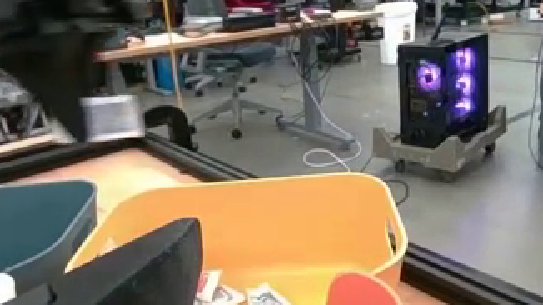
Q: Which sits in front relative to the camera, the spot at (517, 144) or the spot at (224, 269)?
A: Pretty sure it's the spot at (224, 269).
Q: Find the distance between the spot at (312, 244) and the camera. Measure in m.
A: 0.45 m, roughly.
Q: Which sits further from the lens, the spot at (502, 260) or the spot at (357, 57)?
A: The spot at (357, 57) is further away.
Q: If you measured straight from the spot at (105, 197) to the spot at (224, 269) with a ruler, what would you get, in m?
A: Looks like 0.26 m.
Q: how far away is the spot at (502, 260) from the spot at (357, 57)
Measure in m.
A: Estimated: 3.13 m.
Q: From where the camera is, is the spot at (269, 170) the more distant one compared to the spot at (105, 197)?
A: yep
Q: Estimate the distance that separates the spot at (269, 170) and the spot at (312, 244). Measure in m.
A: roughly 2.15 m
